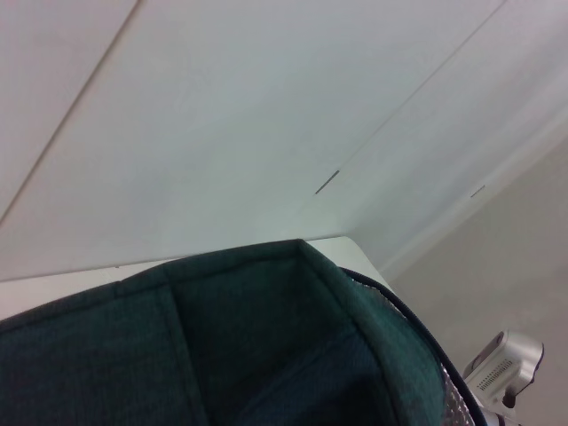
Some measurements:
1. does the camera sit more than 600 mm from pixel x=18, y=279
no
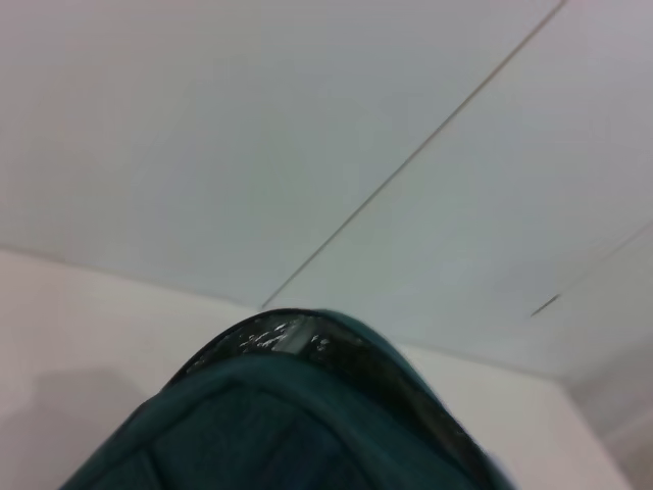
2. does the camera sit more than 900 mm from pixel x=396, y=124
no
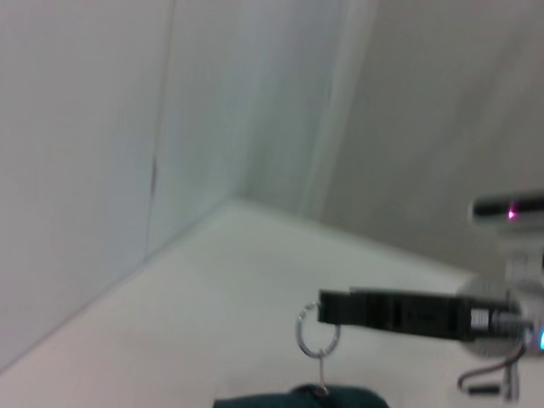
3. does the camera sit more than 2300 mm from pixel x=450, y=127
no
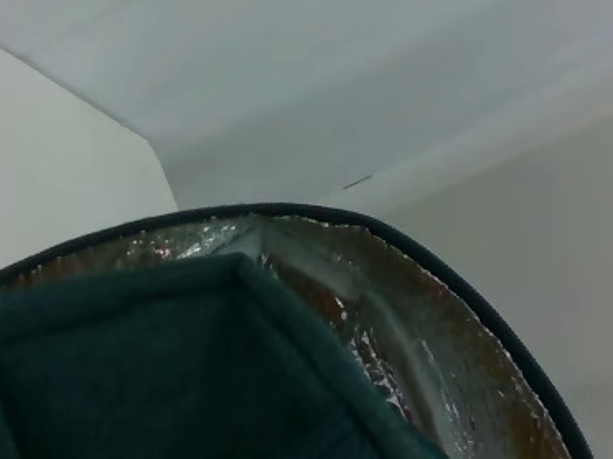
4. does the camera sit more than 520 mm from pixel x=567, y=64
yes
